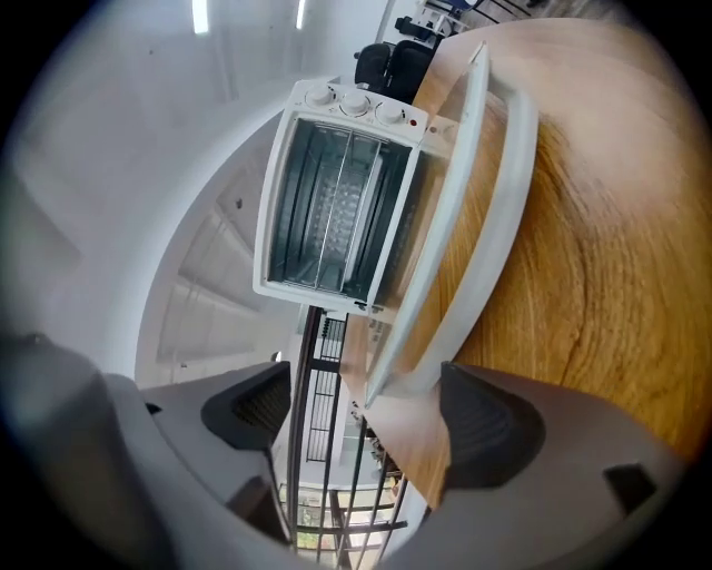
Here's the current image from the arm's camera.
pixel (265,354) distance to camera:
5.12 metres.
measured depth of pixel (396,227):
0.28 metres.
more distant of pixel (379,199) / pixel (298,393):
Pixel (298,393).
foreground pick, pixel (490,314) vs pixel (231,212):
Pixel (490,314).
